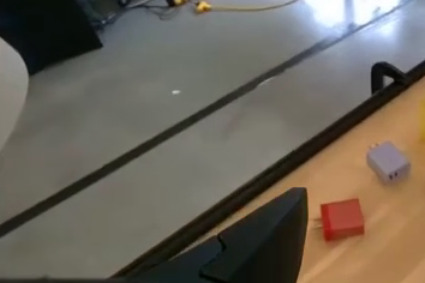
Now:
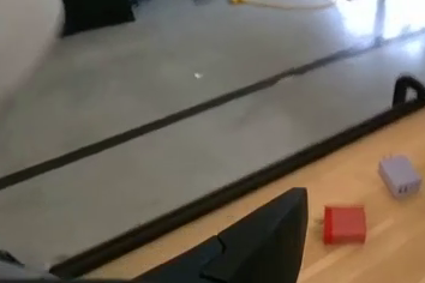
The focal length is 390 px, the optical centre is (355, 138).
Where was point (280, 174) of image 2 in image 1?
[272, 180]
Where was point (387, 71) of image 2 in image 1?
[364, 57]
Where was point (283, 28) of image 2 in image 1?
[254, 30]
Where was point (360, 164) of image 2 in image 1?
[349, 158]
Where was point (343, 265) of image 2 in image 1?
[347, 258]
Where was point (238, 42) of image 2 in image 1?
[211, 51]
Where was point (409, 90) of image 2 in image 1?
[386, 76]
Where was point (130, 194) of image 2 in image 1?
[130, 221]
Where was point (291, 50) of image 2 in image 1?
[265, 51]
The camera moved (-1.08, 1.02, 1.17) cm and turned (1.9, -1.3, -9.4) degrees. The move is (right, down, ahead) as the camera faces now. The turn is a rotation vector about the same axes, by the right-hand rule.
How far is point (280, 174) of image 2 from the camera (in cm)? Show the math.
Same point in image 1: (272, 180)
Lens distortion: small
Corrected for the turn = (272, 180) rotated by (-1.9, 1.3, 9.4) degrees = (274, 179)
Shift in x = 274 - 280 = -6 px, too small to triangulate
Depth by eye ~ 58.8 cm
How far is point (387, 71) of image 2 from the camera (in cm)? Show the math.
Same point in image 1: (364, 57)
Lens distortion: small
Corrected for the turn = (364, 57) rotated by (-1.9, 1.3, 9.4) degrees = (385, 74)
Shift in y = 74 - 71 = 3 px, too small to triangulate
Depth by eye ~ 227.7 cm
